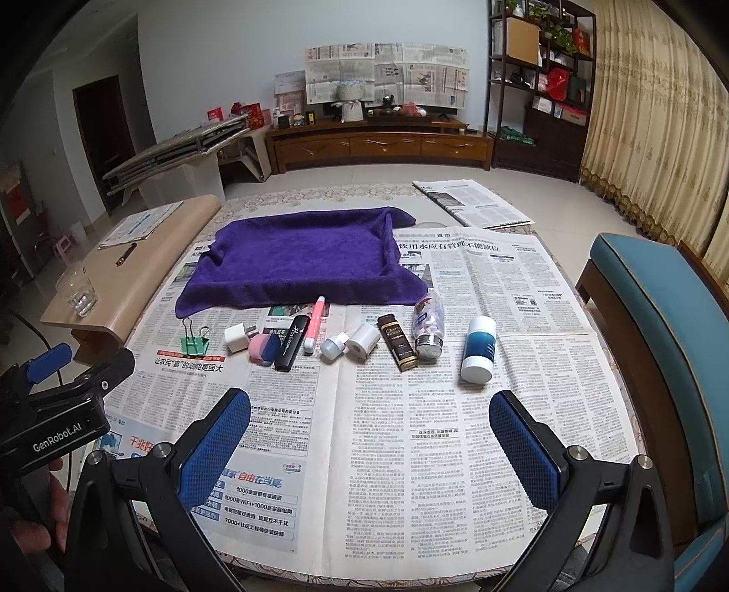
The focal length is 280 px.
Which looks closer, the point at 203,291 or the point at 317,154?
the point at 203,291

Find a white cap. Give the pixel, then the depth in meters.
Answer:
(478, 370), 0.278 meters

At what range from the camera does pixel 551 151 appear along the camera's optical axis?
1881 millimetres

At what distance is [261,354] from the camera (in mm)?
317

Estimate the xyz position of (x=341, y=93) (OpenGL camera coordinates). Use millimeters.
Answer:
(-214, 1656, -1659)

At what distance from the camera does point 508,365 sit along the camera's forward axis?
306 millimetres

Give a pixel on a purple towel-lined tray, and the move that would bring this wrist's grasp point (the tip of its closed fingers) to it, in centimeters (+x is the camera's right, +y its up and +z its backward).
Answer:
(300, 264), offset (-11.5, 11.3, -32.0)

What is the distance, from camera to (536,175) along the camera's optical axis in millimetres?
2054

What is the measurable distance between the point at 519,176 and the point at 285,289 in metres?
2.440

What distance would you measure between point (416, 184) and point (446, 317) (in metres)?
0.457

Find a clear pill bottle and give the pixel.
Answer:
(428, 325)

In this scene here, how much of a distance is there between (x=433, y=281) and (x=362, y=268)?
112 millimetres

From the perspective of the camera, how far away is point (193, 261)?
19.61 inches

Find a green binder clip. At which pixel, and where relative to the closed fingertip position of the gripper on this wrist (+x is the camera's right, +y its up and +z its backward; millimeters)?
(190, 344), offset (-251, -11, -203)

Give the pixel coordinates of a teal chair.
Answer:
(660, 318)

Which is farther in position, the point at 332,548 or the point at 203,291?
the point at 203,291

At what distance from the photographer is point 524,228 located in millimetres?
533

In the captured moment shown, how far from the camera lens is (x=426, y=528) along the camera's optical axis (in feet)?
0.631

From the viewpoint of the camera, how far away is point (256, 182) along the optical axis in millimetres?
1993

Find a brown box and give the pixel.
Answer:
(397,342)

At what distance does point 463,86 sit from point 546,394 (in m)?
2.389

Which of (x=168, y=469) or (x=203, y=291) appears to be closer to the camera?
(x=168, y=469)

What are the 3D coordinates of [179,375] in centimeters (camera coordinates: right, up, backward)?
(-25.9, -8.8, -31.1)
